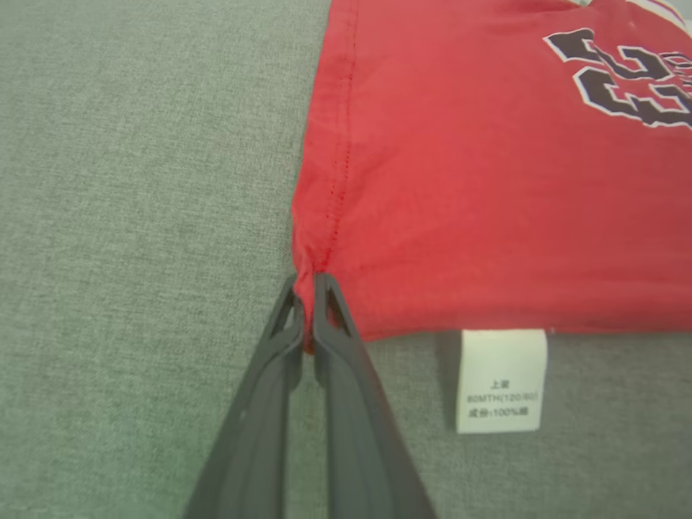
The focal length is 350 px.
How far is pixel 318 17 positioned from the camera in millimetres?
221

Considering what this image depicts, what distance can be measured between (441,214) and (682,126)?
0.546 feet

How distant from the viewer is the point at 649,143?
18.7 cm

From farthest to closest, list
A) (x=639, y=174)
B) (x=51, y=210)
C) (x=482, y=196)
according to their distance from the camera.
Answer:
(x=639, y=174), (x=482, y=196), (x=51, y=210)

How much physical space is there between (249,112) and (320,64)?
0.174 ft

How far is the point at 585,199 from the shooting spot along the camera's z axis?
158mm

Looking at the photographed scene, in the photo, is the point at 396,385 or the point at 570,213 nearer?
the point at 396,385

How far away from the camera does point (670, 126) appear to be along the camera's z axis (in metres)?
0.199

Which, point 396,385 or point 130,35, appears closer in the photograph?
point 396,385

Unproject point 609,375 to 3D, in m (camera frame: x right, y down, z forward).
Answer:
(0.091, 0.040, 0.125)

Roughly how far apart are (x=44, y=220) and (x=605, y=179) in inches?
9.20

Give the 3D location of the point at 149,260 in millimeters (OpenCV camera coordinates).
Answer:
(-68, 0, 114)

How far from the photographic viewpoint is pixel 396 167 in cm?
15.2

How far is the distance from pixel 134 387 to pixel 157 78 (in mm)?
145

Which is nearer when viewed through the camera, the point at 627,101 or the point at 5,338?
the point at 5,338

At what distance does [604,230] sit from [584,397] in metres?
0.070

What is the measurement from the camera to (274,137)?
0.495ft

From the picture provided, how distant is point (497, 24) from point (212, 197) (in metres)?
0.222

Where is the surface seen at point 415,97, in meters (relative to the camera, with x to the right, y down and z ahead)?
(0.034, -0.081, 0.181)

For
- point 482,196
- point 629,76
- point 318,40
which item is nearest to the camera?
point 482,196

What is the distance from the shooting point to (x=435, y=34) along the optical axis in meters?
0.217

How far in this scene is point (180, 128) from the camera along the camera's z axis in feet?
0.474

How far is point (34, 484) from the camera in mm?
80
